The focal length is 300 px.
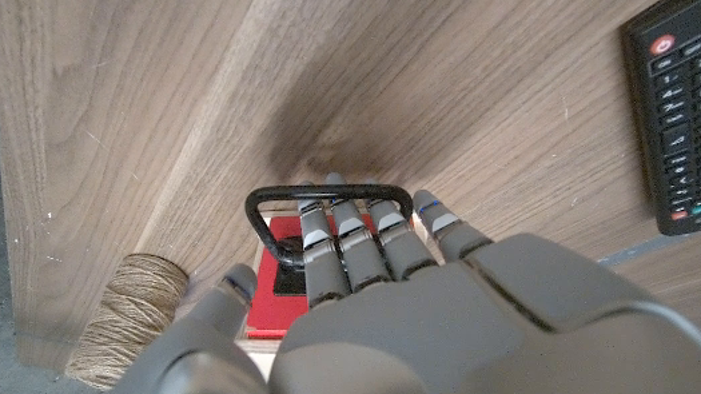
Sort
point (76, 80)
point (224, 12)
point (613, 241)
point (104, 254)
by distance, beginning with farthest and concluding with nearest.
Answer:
point (104, 254) → point (613, 241) → point (76, 80) → point (224, 12)

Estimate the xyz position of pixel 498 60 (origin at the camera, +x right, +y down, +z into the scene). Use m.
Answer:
(0.079, -0.067, 0.168)

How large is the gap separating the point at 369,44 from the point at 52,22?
6.54 inches

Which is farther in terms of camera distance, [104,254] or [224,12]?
[104,254]

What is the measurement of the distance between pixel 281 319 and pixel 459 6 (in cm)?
18.9

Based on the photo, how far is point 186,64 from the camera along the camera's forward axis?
0.168 metres

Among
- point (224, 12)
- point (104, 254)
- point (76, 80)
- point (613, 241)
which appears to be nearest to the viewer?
point (224, 12)

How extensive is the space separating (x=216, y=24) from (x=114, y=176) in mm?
152

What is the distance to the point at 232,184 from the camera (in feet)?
0.754

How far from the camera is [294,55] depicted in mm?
165

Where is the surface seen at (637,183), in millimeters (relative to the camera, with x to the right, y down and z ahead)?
(207, -8, 226)

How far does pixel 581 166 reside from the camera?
0.706ft

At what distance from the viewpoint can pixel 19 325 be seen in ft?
1.417

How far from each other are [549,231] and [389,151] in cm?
16.5

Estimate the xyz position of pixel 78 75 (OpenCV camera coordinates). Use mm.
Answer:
(-161, -66, 172)

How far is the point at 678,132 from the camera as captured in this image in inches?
6.83

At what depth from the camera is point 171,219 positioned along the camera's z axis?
259 mm

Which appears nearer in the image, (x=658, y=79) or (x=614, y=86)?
(x=658, y=79)

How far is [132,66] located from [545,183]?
281 millimetres

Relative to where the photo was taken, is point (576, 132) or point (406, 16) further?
point (576, 132)

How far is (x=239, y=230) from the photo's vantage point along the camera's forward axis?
26.8cm

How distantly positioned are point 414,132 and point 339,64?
63 millimetres

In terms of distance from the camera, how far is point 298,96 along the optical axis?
0.595 ft
